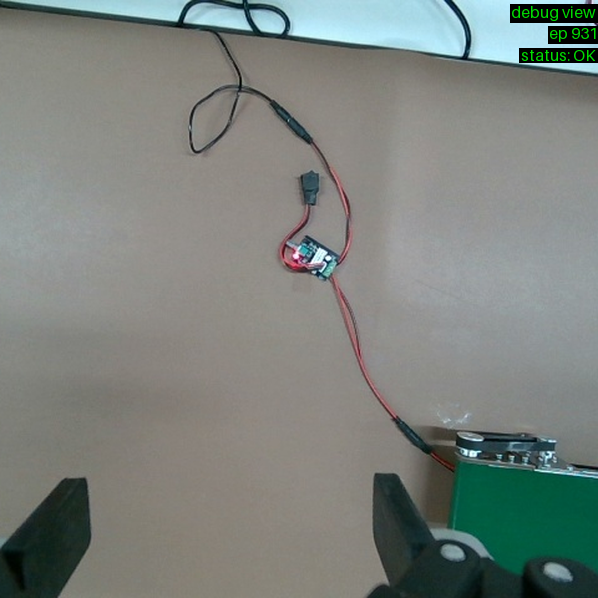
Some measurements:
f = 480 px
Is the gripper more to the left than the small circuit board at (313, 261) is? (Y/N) Y
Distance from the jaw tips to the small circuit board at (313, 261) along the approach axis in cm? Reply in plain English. Ignoring sideways offset, the small circuit board at (313, 261) is ahead of the fingertips along the gripper's axis by 41.4 cm.
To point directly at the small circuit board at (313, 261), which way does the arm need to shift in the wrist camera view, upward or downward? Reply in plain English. In the camera picture, the jaws need to travel toward the small circuit board at (313, 261) by going up.
